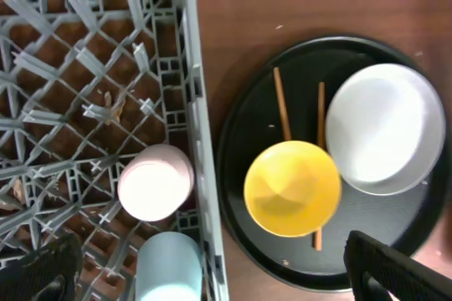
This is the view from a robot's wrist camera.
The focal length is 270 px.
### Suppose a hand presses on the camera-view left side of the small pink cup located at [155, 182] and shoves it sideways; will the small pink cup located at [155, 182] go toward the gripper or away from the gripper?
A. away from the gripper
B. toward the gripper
B. toward the gripper

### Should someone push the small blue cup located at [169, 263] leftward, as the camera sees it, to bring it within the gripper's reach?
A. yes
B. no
B. no

